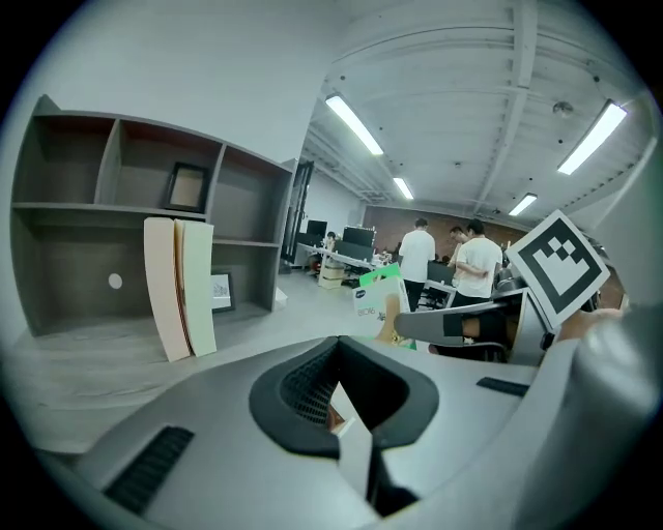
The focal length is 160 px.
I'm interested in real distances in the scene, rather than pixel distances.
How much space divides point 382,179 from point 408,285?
9.717ft

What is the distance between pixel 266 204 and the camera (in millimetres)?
591

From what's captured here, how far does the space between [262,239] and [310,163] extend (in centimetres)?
308.4

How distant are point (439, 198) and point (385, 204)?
1.674 metres

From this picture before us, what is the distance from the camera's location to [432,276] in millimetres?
1912

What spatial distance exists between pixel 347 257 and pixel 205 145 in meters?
2.461

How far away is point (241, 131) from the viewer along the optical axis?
0.416 meters

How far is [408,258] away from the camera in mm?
1936

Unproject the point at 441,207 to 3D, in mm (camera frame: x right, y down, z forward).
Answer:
(3221, -1687, 4013)

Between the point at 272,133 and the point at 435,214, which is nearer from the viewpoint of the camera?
the point at 272,133

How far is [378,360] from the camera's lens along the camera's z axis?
7.2 centimetres

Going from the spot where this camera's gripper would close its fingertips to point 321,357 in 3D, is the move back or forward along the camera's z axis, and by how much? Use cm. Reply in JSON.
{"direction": "back", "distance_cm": 2.6}

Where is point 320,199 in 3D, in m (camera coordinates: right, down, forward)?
(-0.336, -1.640, 3.801)

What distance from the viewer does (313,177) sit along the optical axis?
345.4 centimetres

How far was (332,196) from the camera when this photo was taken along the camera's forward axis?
4.066 m

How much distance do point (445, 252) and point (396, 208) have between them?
80.33 inches

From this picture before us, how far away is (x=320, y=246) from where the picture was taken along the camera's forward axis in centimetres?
316.5

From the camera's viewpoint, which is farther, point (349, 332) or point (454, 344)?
point (349, 332)

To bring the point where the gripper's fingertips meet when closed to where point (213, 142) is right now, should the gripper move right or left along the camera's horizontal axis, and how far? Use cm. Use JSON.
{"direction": "left", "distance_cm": 33.3}

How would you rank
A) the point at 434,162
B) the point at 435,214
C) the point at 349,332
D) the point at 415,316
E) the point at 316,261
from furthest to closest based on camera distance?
the point at 435,214 → the point at 316,261 → the point at 434,162 → the point at 349,332 → the point at 415,316

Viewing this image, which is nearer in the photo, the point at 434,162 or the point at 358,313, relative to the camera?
the point at 358,313

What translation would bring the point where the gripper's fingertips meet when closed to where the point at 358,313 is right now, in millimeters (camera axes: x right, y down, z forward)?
(25, 12, 92)

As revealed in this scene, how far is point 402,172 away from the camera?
3.078 meters

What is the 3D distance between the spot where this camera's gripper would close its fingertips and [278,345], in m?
0.414

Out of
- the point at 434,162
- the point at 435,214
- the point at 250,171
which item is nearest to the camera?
the point at 250,171

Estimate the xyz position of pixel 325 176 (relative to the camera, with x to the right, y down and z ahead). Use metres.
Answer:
(-0.207, -2.243, 3.716)

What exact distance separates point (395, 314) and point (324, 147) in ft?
10.555
